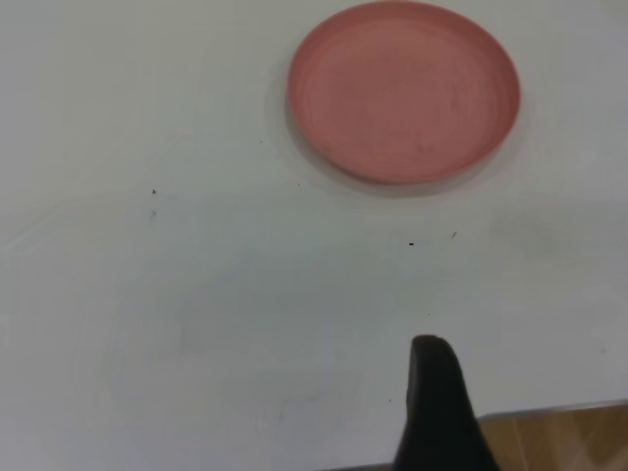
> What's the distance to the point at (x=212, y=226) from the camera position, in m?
0.476
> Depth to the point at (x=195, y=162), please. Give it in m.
0.503
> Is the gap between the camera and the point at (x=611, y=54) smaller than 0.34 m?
No.
